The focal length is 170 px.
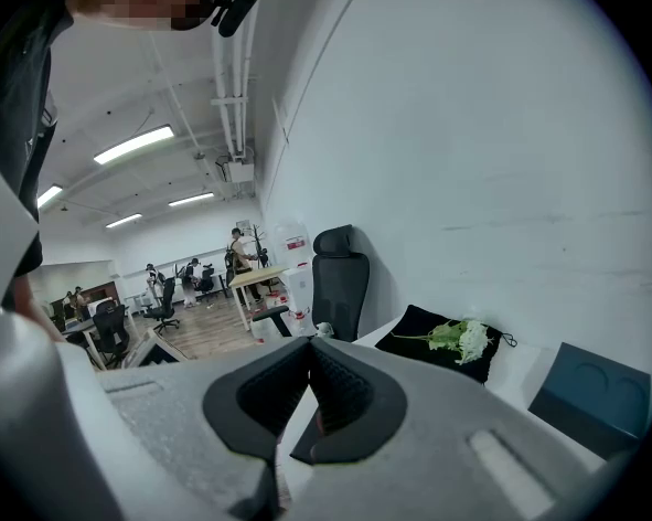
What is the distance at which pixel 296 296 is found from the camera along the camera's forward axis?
1.566 meters

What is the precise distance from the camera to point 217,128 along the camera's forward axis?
85.25 inches

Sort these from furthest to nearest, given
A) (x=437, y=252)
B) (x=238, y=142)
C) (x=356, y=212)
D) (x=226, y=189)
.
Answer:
(x=226, y=189)
(x=238, y=142)
(x=356, y=212)
(x=437, y=252)

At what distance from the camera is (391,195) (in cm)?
61.4

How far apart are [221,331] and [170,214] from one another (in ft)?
12.840

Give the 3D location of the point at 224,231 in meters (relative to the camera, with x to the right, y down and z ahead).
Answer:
(-2.852, -0.824, 4.209)

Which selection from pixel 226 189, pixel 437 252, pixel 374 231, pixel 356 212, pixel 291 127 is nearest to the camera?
pixel 437 252

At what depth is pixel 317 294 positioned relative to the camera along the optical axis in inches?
44.52

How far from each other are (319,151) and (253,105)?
2.217m

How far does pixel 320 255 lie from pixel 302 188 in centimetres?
70.2

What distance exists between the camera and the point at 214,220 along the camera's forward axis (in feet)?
13.444

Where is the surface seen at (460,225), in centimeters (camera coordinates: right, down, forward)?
(38.5, -9.6, 40.9)

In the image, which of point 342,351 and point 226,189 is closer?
point 342,351

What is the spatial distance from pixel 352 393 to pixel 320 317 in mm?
1045

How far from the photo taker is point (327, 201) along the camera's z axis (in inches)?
42.85

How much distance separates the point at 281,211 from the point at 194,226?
3.427 metres

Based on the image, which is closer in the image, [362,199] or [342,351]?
[342,351]

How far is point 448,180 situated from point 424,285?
0.362m

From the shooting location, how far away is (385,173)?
602 millimetres

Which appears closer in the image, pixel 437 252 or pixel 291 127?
pixel 437 252

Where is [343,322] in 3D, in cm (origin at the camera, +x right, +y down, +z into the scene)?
(9.9, 34.0, 88.7)

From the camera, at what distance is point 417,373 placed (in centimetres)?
6.4

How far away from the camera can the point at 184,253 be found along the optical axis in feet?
12.547
